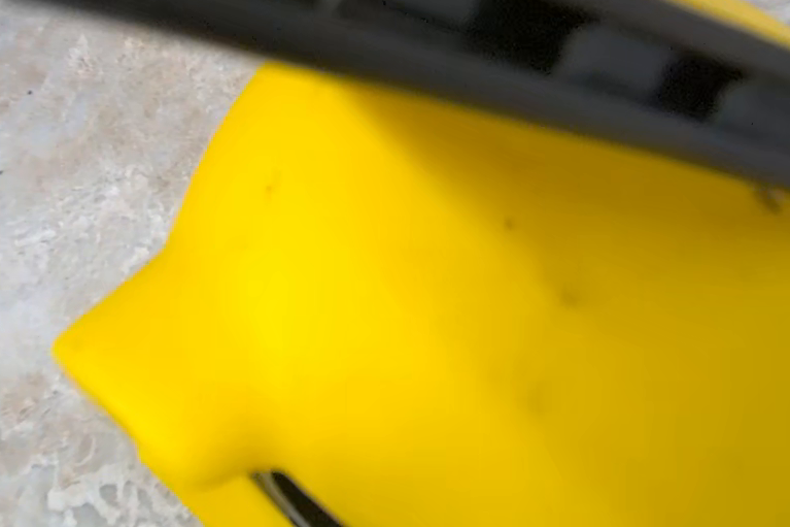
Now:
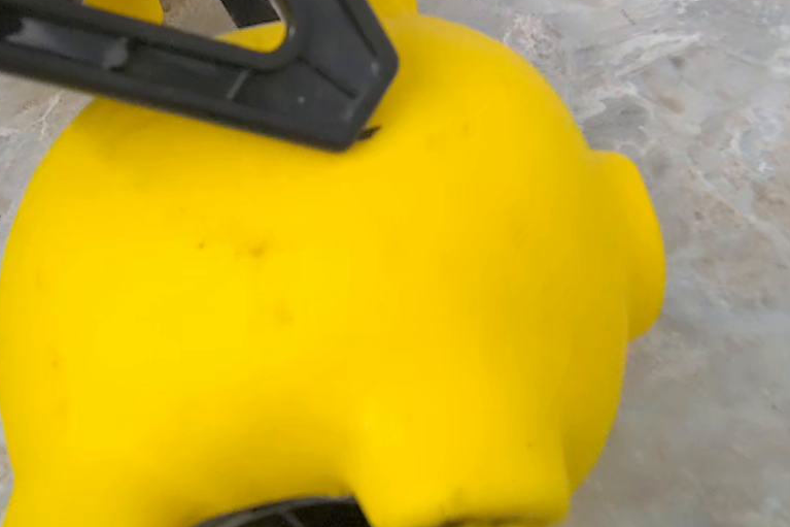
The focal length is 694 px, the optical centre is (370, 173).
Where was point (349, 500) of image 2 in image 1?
moved
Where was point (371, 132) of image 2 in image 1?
moved
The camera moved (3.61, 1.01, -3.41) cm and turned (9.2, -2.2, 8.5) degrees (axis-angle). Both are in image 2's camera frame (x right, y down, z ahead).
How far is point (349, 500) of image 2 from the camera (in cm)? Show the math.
Same point in image 1: it moved, so can't triangulate
Estimated depth ≈ 9.9 cm
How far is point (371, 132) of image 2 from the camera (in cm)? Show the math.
Same point in image 1: it moved, so can't triangulate
Estimated depth ≈ 9.7 cm
